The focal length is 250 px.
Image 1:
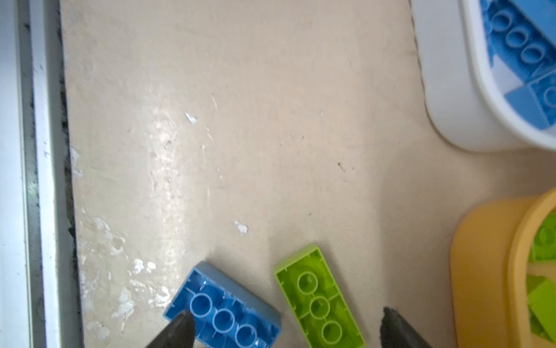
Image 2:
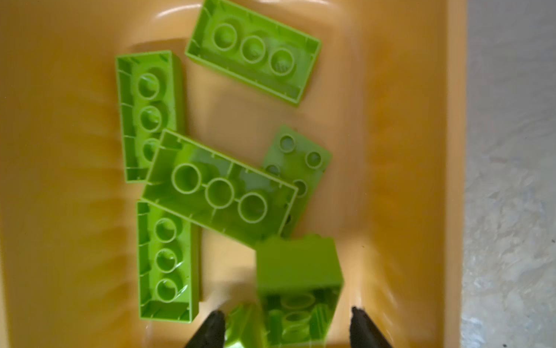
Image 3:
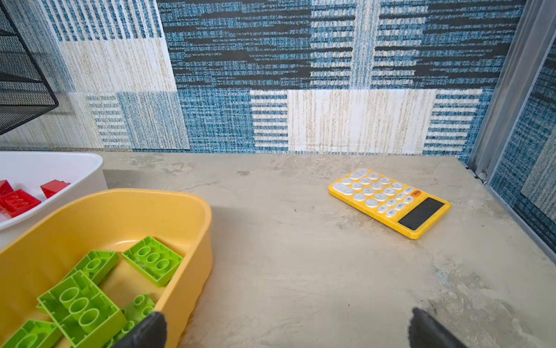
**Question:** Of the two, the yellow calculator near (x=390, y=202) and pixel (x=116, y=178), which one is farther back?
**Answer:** pixel (x=116, y=178)

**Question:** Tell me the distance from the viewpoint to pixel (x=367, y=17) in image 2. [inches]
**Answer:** 5.1

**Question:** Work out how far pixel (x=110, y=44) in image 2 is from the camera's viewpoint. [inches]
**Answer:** 5.5

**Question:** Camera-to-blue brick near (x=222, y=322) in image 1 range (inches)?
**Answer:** 6.0

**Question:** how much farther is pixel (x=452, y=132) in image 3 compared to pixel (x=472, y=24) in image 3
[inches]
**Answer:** 2.5

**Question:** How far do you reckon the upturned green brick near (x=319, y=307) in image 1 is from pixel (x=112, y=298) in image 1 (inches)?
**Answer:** 5.4

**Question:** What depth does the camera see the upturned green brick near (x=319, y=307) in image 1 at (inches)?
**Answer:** 6.0

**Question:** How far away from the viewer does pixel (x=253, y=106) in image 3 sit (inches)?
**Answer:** 18.9

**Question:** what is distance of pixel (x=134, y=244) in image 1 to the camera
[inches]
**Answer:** 6.8

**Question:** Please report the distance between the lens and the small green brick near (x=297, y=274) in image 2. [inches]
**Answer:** 3.7

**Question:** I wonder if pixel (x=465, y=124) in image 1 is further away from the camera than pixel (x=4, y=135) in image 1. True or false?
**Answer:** False.

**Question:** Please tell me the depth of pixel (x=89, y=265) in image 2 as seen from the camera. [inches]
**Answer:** 4.9

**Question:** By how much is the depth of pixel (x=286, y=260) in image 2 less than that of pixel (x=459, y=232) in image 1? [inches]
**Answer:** 2.6

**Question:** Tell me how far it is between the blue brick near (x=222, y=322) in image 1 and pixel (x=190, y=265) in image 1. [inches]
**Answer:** 1.7

